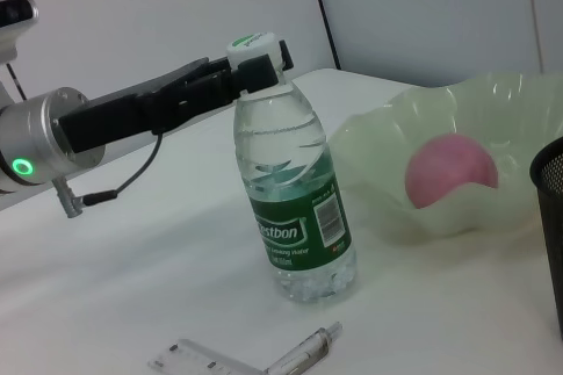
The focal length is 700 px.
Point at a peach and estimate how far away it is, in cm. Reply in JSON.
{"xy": [452, 173], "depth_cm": 49.2}
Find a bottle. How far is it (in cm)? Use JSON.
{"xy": [296, 195], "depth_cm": 43.6}
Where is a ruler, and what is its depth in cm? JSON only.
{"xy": [199, 367], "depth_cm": 44.9}
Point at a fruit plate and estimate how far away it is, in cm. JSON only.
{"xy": [522, 102], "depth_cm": 59.2}
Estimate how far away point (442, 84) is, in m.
0.80
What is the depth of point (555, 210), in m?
0.33
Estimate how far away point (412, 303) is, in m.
0.45
